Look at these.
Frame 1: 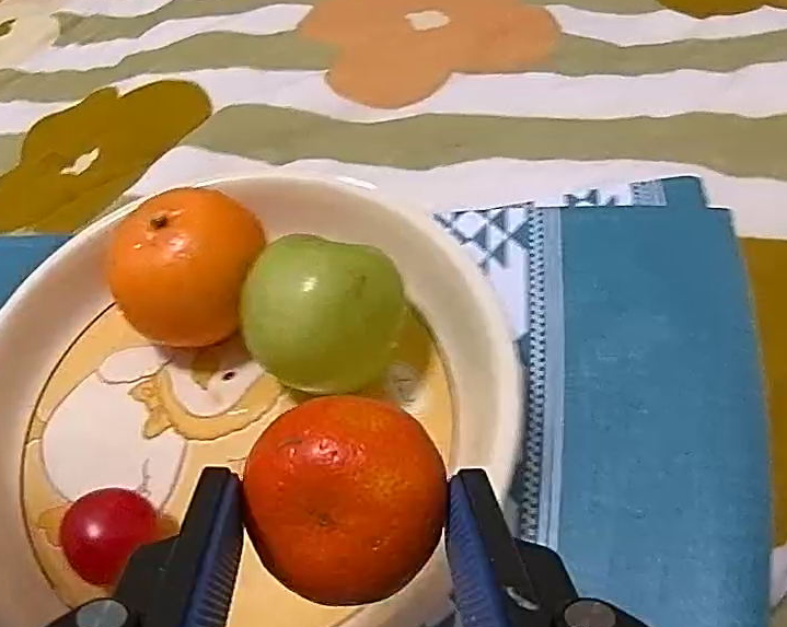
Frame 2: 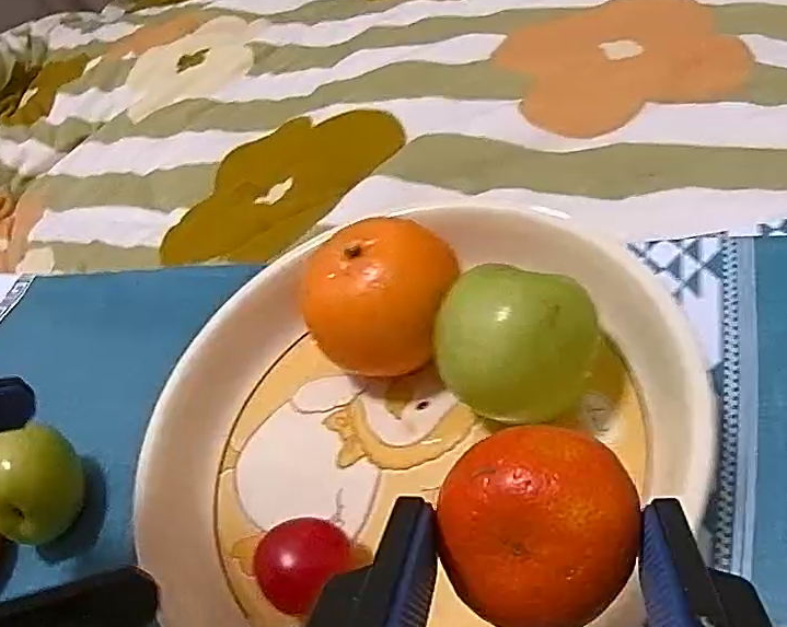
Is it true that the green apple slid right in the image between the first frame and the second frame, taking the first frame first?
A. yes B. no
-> A.
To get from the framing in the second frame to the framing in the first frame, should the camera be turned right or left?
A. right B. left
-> A.
